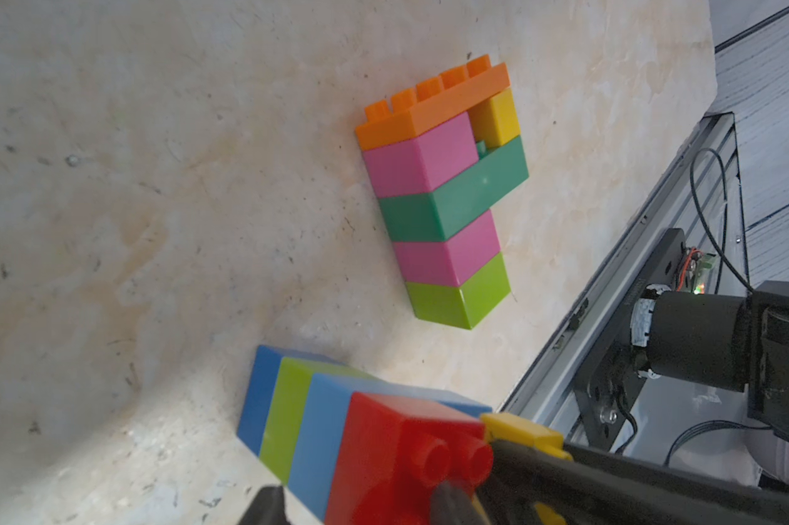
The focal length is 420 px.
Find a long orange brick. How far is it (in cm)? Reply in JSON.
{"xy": [421, 107], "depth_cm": 14.2}
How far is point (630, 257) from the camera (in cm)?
31.9
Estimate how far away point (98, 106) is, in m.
0.113
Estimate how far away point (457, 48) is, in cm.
19.5
